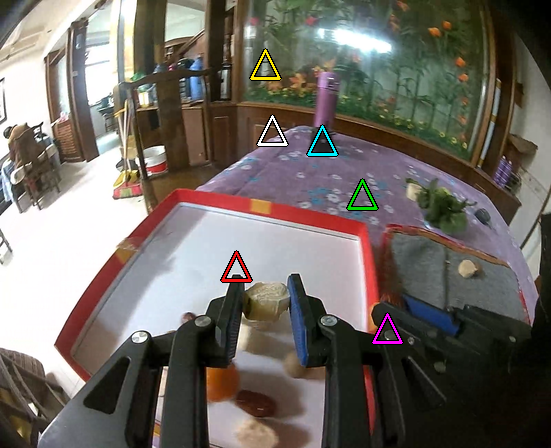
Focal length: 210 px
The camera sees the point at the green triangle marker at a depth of 0.377 meters.
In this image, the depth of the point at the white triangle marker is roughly 1.351 meters.
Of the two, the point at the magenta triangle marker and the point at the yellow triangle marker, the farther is the point at the yellow triangle marker.
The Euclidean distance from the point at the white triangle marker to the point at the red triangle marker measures 1.330 meters.
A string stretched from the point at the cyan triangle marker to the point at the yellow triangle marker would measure 1.085 meters.
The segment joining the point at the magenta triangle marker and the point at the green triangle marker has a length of 0.320 meters.
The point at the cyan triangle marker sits 0.507 meters from the camera.
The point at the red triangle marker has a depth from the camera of 0.215 meters.
